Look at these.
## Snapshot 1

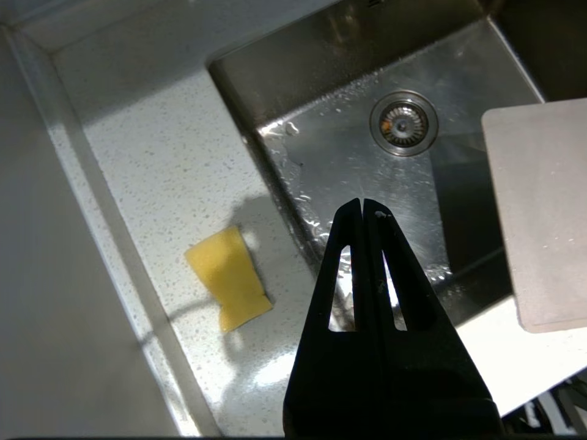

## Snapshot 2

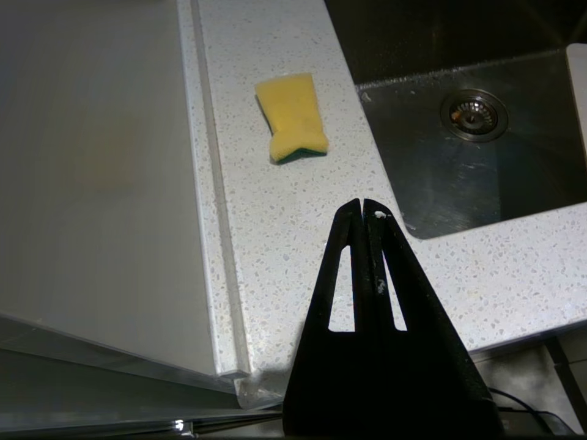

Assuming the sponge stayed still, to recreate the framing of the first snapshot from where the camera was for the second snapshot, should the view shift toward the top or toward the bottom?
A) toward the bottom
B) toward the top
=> B)
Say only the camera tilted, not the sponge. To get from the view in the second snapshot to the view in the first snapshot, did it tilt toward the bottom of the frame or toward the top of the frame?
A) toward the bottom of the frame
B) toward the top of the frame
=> B)
